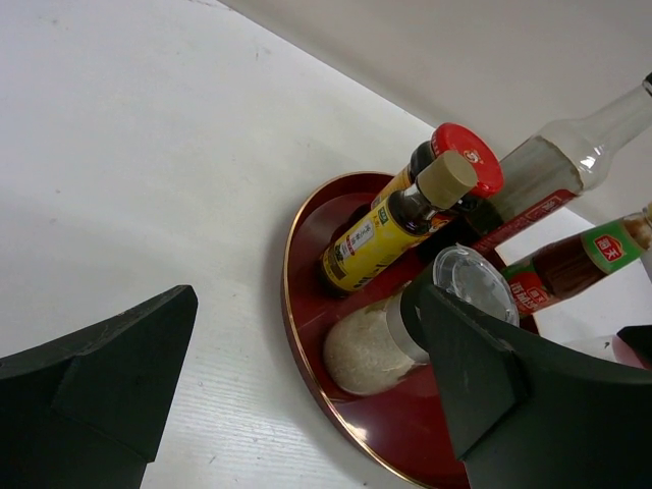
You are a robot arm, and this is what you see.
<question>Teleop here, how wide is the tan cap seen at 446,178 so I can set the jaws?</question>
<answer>3.5cm</answer>
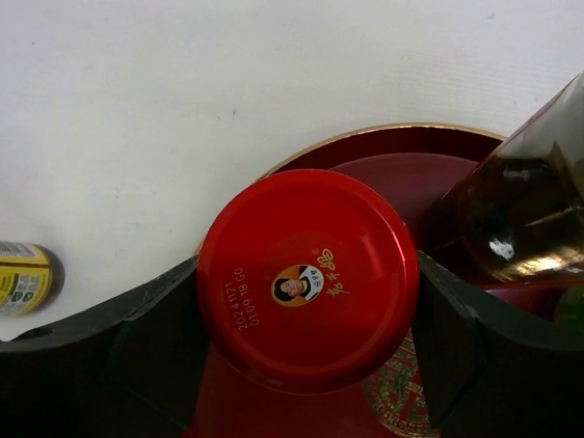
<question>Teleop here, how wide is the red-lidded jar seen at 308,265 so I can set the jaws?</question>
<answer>6.3cm</answer>
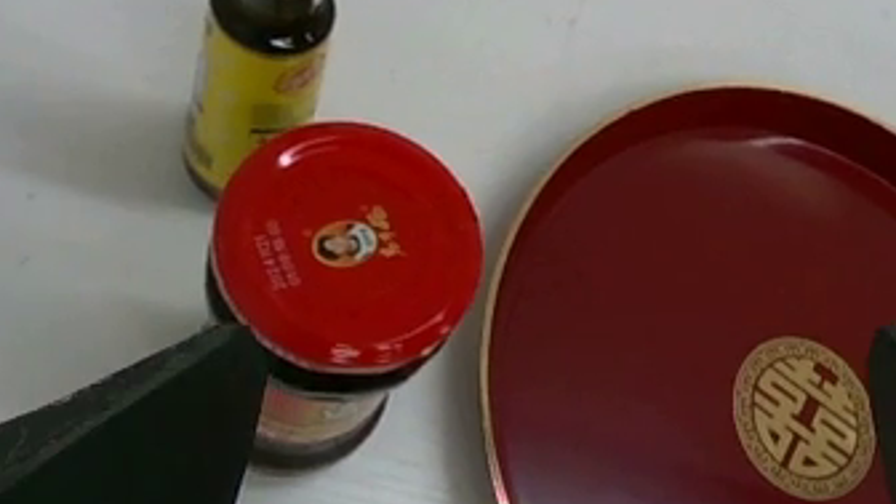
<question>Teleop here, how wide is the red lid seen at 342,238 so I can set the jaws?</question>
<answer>6.5cm</answer>
